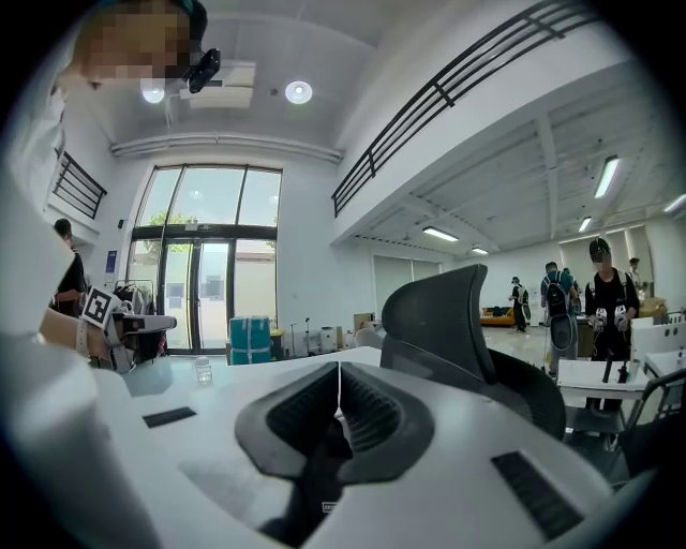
- Which is nearer in depth, pixel (x=378, y=338) or pixel (x=329, y=171)?
- Pixel (x=378, y=338).
- Tell me the distance between the camera and pixel (x=225, y=360).
- 2.44 meters.
- Please compute the straight-line distance between pixel (x=422, y=258) and pixel (x=332, y=180).
- 3.59 meters.
- How much distance separates the camera from pixel (x=458, y=265)?
- 5.10 meters.
- how far away is pixel (x=332, y=180) from the camera in this shot
- 3.82 meters.
- how far pixel (x=378, y=338) from pixel (x=406, y=211)
- 2.22 meters.
- Depth to pixel (x=406, y=211), please.
- 2.62 meters.
